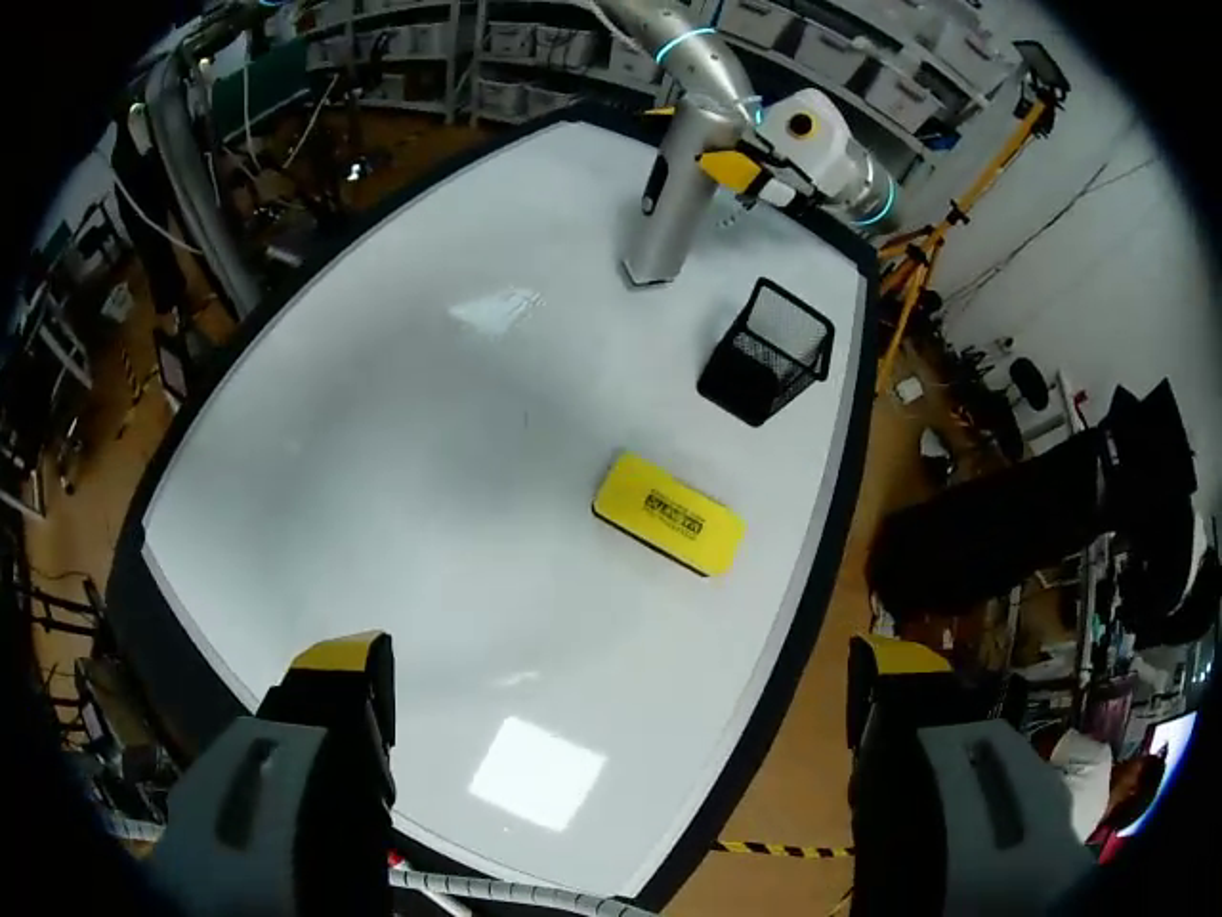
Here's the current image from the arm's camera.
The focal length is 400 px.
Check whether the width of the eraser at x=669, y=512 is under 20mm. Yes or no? no
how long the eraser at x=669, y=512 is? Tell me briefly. About 112mm.
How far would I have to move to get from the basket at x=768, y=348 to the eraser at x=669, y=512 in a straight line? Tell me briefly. Just about 139mm.
